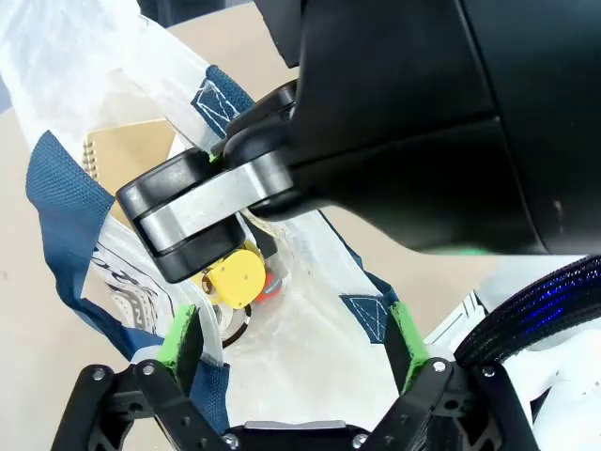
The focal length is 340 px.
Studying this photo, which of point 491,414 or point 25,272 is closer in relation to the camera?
point 491,414

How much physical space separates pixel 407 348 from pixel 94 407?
105mm

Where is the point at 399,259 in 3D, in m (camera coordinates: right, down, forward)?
(0.153, 0.046, 0.507)

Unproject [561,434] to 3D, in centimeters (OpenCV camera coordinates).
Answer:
(43.9, 34.4, 37.0)

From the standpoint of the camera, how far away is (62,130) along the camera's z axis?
336 millimetres

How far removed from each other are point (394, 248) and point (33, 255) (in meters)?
0.502

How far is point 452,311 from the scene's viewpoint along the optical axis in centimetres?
55.5

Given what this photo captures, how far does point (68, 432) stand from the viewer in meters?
0.066

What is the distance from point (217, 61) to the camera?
41.1 centimetres

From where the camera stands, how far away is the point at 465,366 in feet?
0.324

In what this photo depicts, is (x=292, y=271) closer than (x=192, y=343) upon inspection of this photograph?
No

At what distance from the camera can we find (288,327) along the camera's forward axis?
43.6cm

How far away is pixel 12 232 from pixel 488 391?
47.2 centimetres

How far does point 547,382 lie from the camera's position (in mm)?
469

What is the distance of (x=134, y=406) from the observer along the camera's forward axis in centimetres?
9.4

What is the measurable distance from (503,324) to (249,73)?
437 mm

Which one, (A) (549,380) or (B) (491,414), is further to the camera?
(A) (549,380)

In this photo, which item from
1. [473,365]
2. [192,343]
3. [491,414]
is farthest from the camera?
[192,343]

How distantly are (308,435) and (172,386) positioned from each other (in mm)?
42

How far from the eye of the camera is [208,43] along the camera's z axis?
407mm

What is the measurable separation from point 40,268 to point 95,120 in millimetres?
193

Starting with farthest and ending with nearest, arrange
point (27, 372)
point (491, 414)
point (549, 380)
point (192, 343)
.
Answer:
1. point (549, 380)
2. point (27, 372)
3. point (192, 343)
4. point (491, 414)

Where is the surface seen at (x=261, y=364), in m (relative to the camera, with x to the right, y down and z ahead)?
(-0.051, 0.175, 0.422)
